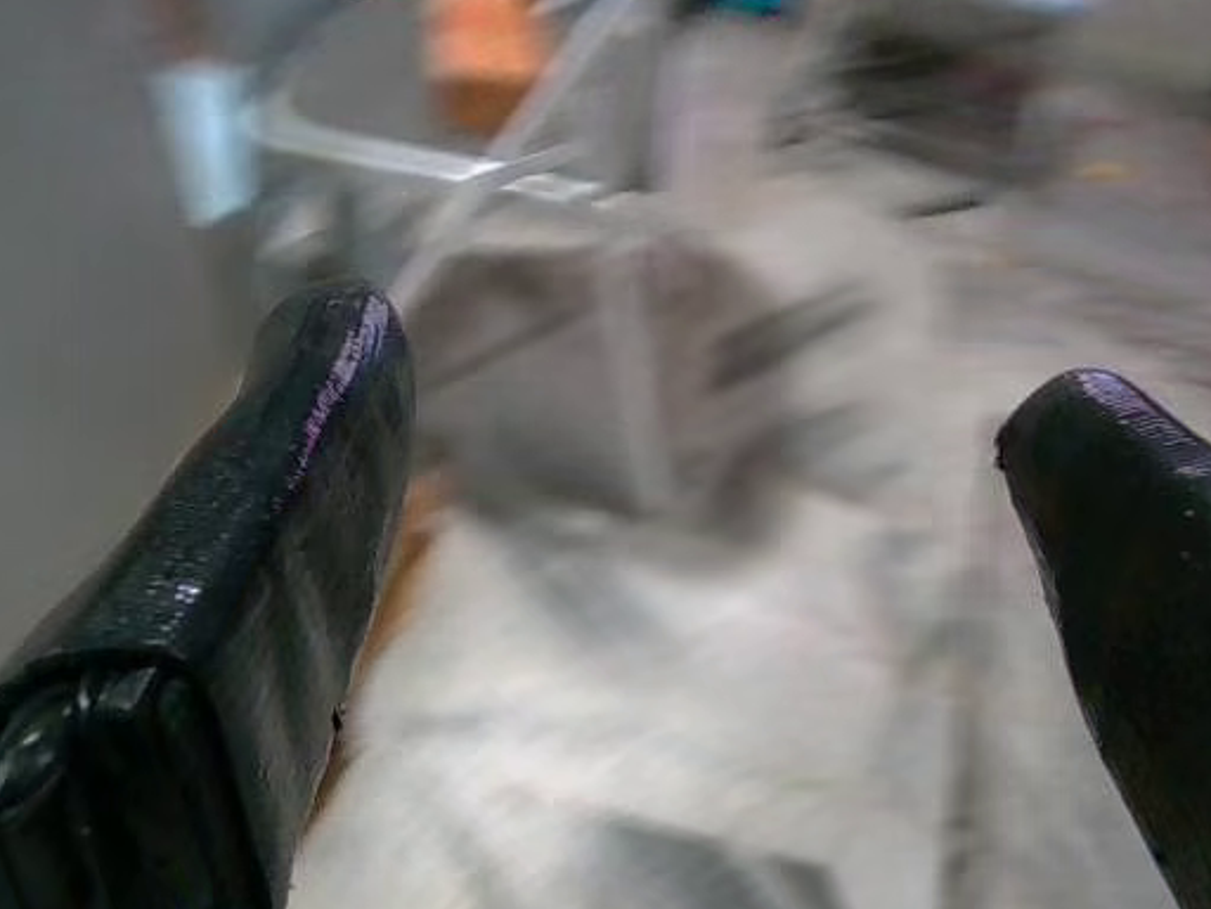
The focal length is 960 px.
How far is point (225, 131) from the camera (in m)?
0.939
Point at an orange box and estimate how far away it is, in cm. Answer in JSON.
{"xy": [483, 36], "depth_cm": 85.6}
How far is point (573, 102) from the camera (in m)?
0.754
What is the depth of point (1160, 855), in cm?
7.6
